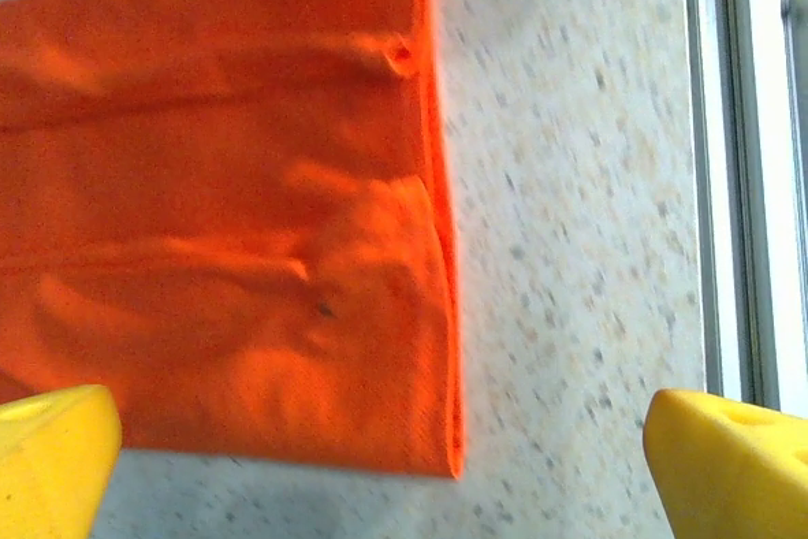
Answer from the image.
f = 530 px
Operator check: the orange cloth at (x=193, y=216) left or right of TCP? left
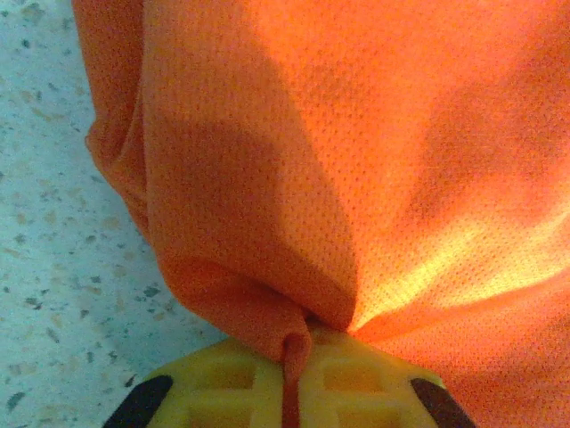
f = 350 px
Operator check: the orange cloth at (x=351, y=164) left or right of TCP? right
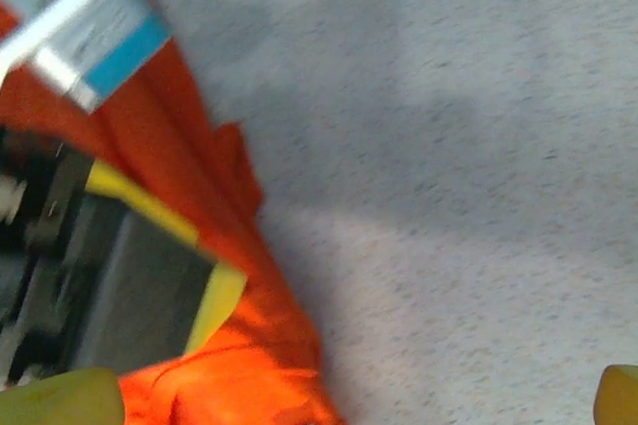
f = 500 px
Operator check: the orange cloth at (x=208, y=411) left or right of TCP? left
